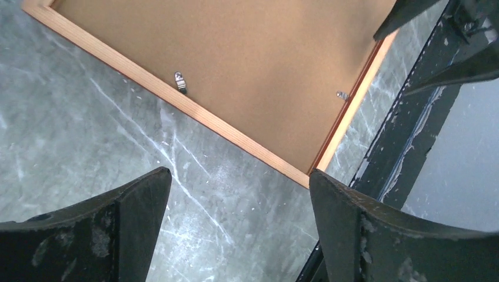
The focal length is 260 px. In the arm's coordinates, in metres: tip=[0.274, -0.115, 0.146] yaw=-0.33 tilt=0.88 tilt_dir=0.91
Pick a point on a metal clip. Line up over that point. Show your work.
Metal clip: pixel (179, 79)
Spot straight below the gripper: (197, 150)
Gap right in the image ≈ -0.020 m
Gap up in the image ≈ 0.073 m
Image right, in the arm's axes = (cos(yaw), sin(yaw)) = (cos(-0.33), sin(-0.33)) = (0.946, -0.324)
Image up, in the arm's axes = (-sin(yaw), cos(yaw)) = (0.324, 0.946)
Move = gap right × image right + gap up × image up = -0.020 × (0.946, -0.324) + 0.073 × (0.324, 0.946) = (0.005, 0.076) m
Target = tip + move = (0.274, -0.115) + (0.005, 0.076) = (0.279, -0.039) m
Length of the move = √(0.005² + 0.076²) = 0.076 m
Already lined up (within 0.02 m)? 0.076 ≥ 0.02, so no
